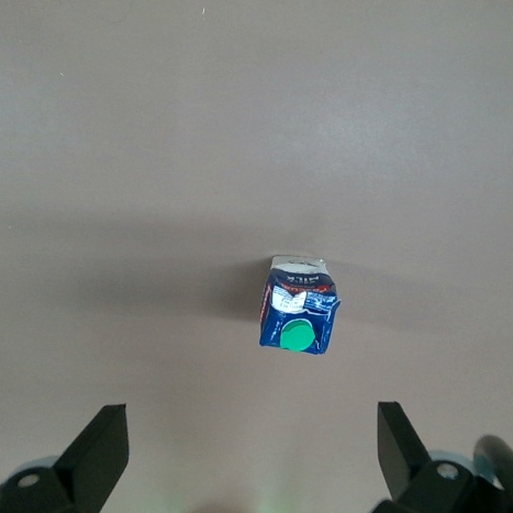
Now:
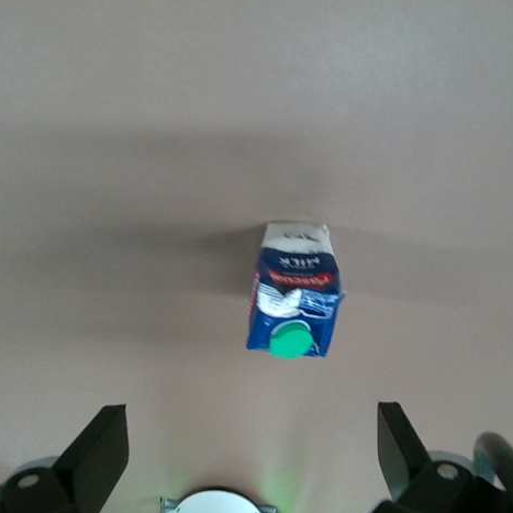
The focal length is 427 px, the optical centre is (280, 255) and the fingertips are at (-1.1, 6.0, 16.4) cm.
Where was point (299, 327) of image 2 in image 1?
[304, 324]
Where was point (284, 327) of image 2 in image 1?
[291, 323]
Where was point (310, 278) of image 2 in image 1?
[312, 288]
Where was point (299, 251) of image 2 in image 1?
[302, 272]
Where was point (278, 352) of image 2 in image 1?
[286, 345]
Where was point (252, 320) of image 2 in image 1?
[264, 321]
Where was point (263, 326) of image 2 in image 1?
[274, 324]
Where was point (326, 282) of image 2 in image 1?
[325, 291]
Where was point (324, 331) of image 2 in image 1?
[324, 328]
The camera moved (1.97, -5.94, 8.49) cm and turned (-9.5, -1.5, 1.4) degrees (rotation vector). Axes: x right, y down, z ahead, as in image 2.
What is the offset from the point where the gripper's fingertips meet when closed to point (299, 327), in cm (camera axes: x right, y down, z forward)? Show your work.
Same point in image 1: (304, 324)
Lens distortion: small
Without the rotation = (304, 324) rotated by (9.5, 1.5, -1.4) degrees = (316, 252)
Parallax in y = 252 − 327 = -75 px
Pixels from centre = 252 − 255 = -3 px
Depth = (focal length × move down − pixels from centre × move ahead) ÷ parallax = (427 × (-5.94) − (-3) × 8.49) ÷ (-75) = (-2536.38 − (-25.47)) ÷ (-75) = -2510.91 ÷ (-75) = 33.5 cm
Right of the camera = (x − centre x) × depth ÷ focal length = (299 − 280) × 33.5 ÷ 427 = 1.5 cm
Down from the camera = (y − centre y) × depth ÷ focal length = (327 − 255) × 33.5 ÷ 427 = 5.6 cm
From the fingertips = (right, down, depth) − fingertips = (1.5, 5.6, 33.5) − (-1.1, 6.0, 16.4) = (2.6, -0.4, 17.1) cm
Is that point where the fingertips would close? no
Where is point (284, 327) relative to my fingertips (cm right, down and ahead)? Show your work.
Same point in image 1: (291, 323)
Lens distortion: small
Without the rotation = (291, 323) rotated by (9.5, 1.5, -1.4) degrees = (303, 251)
Parallax in y = 251 − 327 = -76 px
Pixels from centre = 251 − 255 = -4 px
Depth = (focal length × move down − pixels from centre × move ahead) ÷ parallax = (427 × (-5.94) − (-4) × 8.49) ÷ (-76) = (-2536.38 − (-33.96)) ÷ (-76) = -2502.42 ÷ (-76) = 32.9 cm
Right of the camera = (x − centre x) × depth ÷ focal length = (284 − 280) × 32.9 ÷ 427 = 0.3 cm
Down from the camera = (y − centre y) × depth ÷ focal length = (327 − 255) × 32.9 ÷ 427 = 5.5 cm
From the fingertips = (right, down, depth) − fingertips = (0.3, 5.5, 32.9) − (-1.1, 6.0, 16.4) = (1.4, -0.5, 16.5) cm
Is that point where the fingertips would close? no
